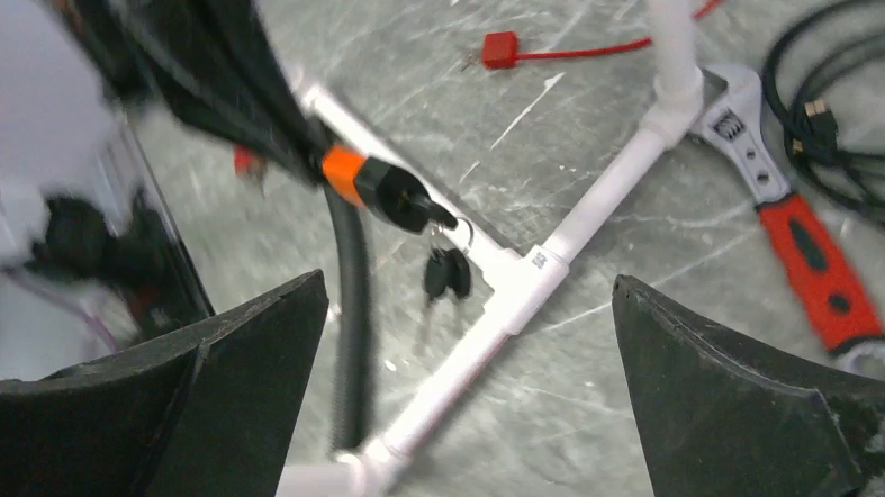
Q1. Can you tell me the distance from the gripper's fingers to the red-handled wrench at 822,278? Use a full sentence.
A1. The gap from the gripper tips to the red-handled wrench at 822,278 is around 270 millimetres.

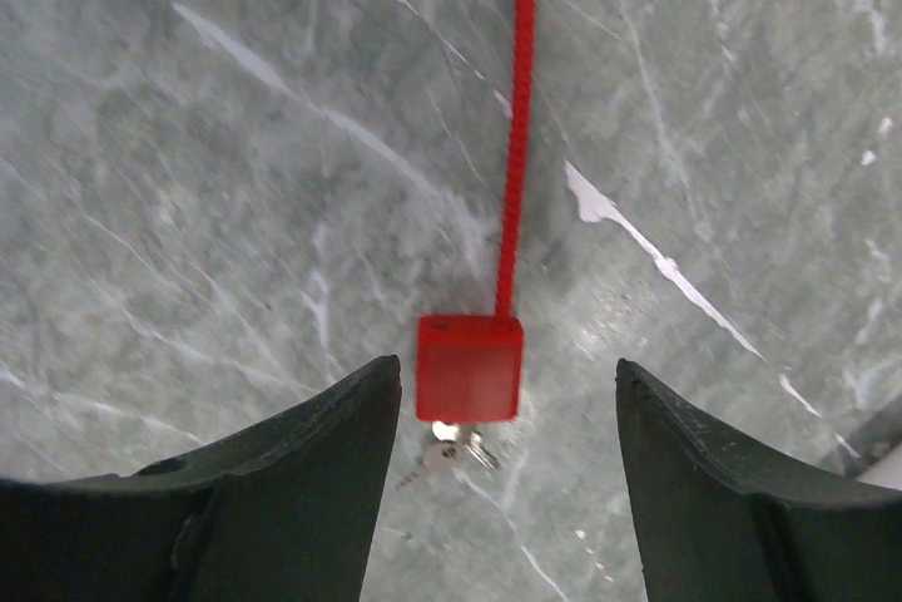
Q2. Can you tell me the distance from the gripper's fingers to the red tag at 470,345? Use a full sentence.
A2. The gap from the gripper tips to the red tag at 470,345 is around 20 millimetres.

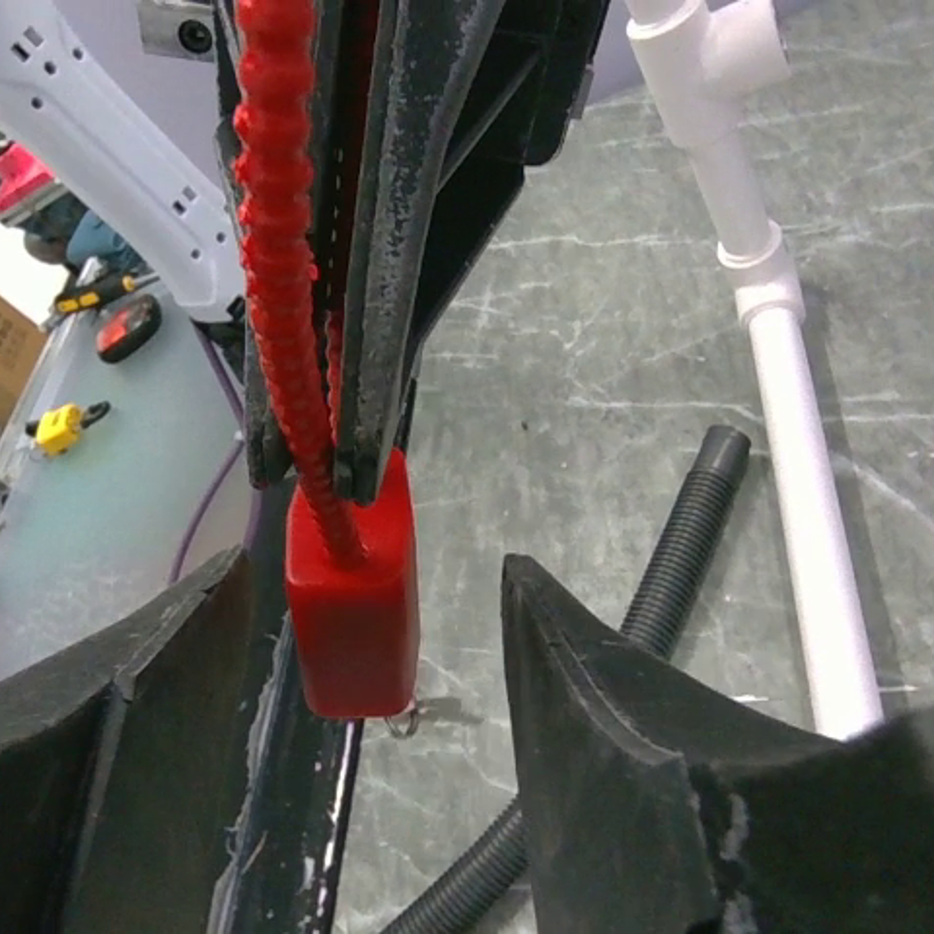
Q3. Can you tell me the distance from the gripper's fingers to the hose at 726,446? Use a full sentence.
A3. The gap from the gripper tips to the hose at 726,446 is around 325 millimetres.

